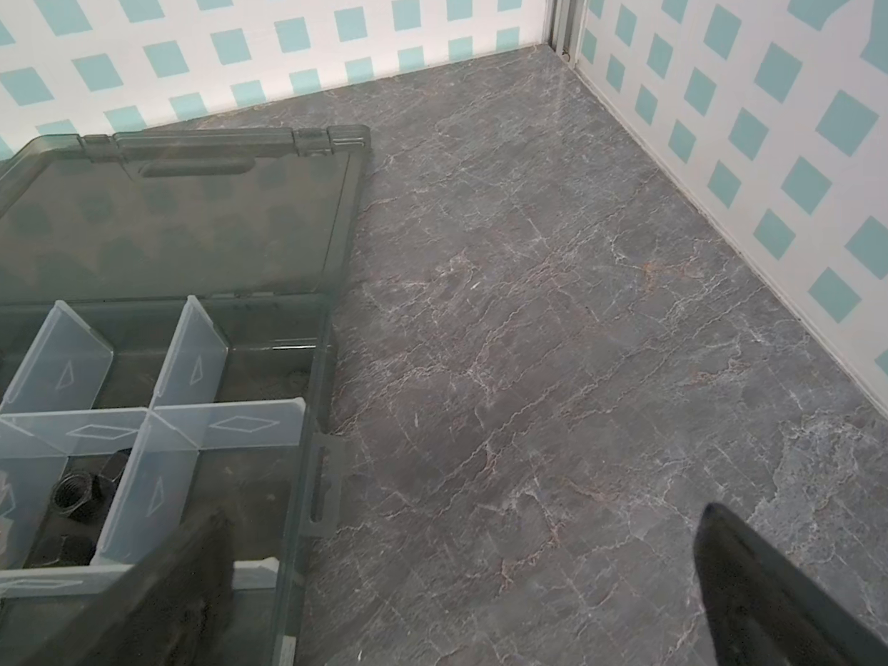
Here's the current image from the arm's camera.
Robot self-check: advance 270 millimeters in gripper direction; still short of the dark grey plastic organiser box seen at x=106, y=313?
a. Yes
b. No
b.
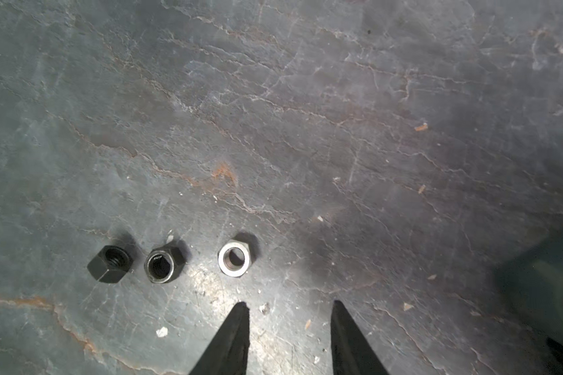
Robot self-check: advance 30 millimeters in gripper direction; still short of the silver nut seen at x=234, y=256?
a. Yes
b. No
a.
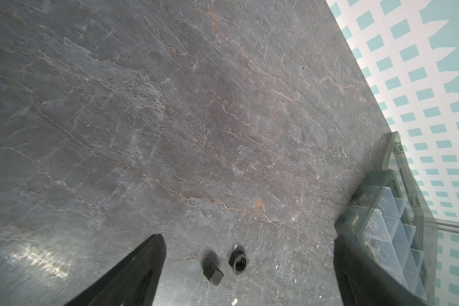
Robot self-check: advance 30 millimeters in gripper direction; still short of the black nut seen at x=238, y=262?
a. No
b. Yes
b.
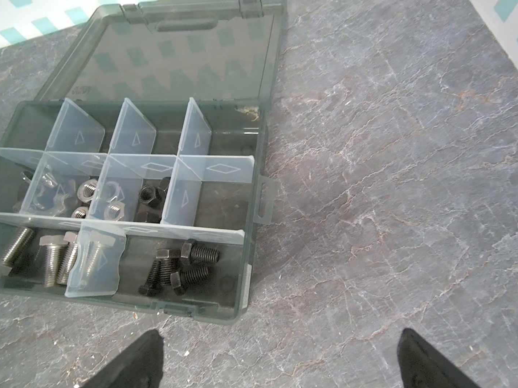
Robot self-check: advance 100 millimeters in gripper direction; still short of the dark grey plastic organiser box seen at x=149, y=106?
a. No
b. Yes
b.
